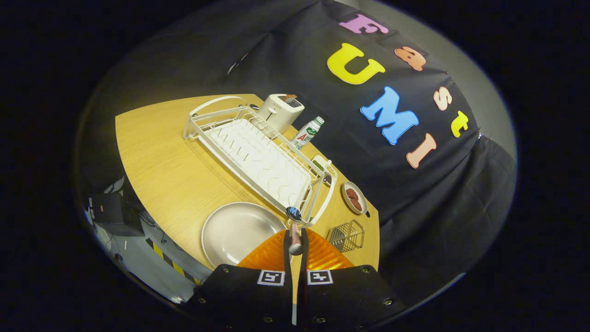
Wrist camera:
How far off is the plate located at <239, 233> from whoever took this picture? 254 millimetres.
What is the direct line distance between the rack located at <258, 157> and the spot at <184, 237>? 318 millimetres.
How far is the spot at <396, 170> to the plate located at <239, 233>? 1037 millimetres.
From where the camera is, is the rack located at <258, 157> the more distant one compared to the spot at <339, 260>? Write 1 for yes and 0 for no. 1
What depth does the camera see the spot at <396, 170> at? 901 millimetres.
